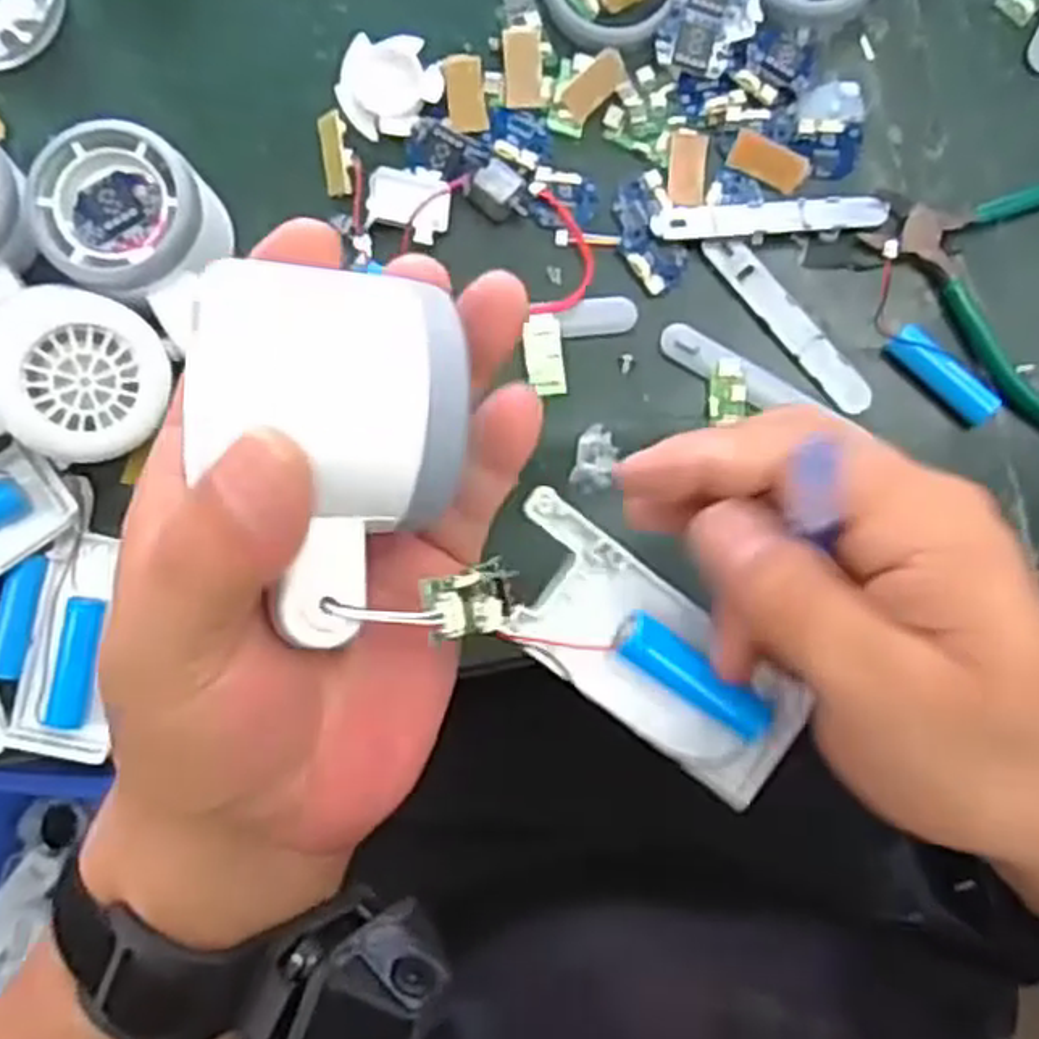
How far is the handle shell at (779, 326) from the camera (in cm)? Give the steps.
Opposite edges: (716, 241), (866, 412)
Actual span ≈ 9.3 cm
Span in pixels = sqrt((866 - 716)^2 + (412 - 241)^2) = 227 px
Focal length ≈ 1020 px
Depth = focal length * actual span / span in pixels = 1020 * 9.3 / 227 = 41.8 cm
